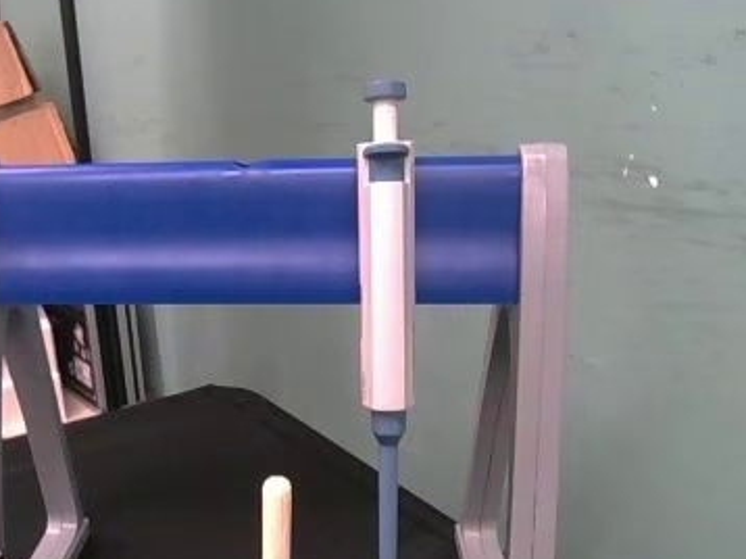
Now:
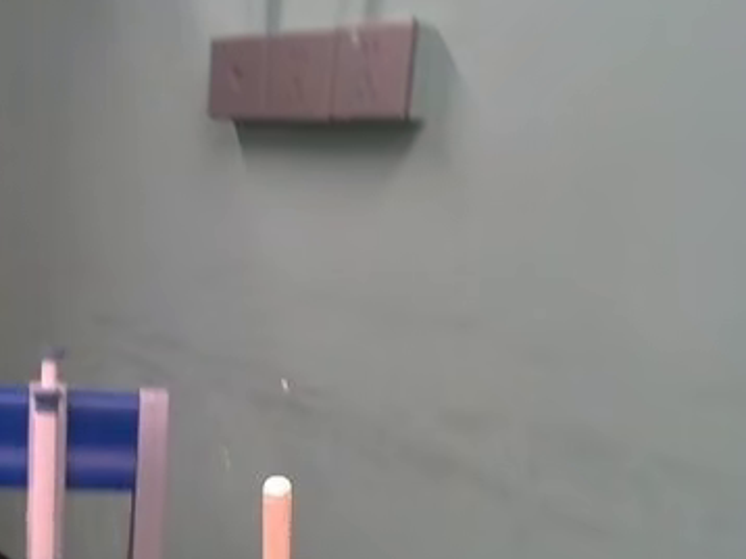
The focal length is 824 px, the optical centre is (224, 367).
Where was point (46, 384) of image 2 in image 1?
[384, 141]
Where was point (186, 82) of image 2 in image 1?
out of view
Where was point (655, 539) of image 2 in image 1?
out of view
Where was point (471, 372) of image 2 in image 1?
out of view
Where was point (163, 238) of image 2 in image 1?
[464, 10]
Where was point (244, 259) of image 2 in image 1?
[591, 11]
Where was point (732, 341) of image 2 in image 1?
out of view
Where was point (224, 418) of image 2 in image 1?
hidden
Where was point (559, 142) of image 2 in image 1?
out of view
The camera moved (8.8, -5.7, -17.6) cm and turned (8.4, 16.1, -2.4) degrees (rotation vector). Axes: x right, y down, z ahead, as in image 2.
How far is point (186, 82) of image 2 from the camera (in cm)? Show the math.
In image 1: out of view, so can't triangulate
Depth: about 99.4 cm
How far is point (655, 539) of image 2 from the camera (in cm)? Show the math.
In image 1: out of view, so can't triangulate
Depth: about 66.9 cm
